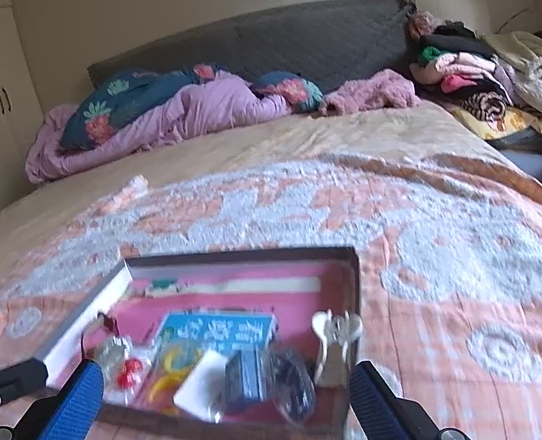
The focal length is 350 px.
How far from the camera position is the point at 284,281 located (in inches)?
15.43

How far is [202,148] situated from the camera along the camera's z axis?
4.090 feet

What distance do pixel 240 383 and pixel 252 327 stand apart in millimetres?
103

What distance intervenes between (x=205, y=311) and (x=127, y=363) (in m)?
0.107

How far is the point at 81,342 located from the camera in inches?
13.30

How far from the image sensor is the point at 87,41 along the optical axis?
2181 mm

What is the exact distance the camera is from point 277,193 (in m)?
0.666

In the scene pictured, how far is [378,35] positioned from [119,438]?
6.854 ft

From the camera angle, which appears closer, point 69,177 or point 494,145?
point 494,145

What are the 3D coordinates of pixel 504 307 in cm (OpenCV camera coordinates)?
(23.5, 7.5, 28.4)

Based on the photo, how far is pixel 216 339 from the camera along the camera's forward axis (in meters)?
0.318

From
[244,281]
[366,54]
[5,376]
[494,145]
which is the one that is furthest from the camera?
[366,54]

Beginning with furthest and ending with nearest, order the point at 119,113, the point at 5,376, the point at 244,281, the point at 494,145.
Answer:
the point at 119,113 → the point at 494,145 → the point at 244,281 → the point at 5,376

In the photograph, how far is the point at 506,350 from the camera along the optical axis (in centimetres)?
23.6

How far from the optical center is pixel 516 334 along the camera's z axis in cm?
24.7

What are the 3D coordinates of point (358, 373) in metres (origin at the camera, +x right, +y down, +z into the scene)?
(0.030, 0.049, 0.105)

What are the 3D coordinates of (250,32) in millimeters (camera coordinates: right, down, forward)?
(-88, -1135, 1889)

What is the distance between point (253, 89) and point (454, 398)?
1.542 meters

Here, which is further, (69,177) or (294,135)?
(69,177)

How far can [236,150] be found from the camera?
1109 millimetres

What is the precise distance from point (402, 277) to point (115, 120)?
4.801ft

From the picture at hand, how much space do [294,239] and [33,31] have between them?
10.194 ft

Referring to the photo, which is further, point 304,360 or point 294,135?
point 294,135
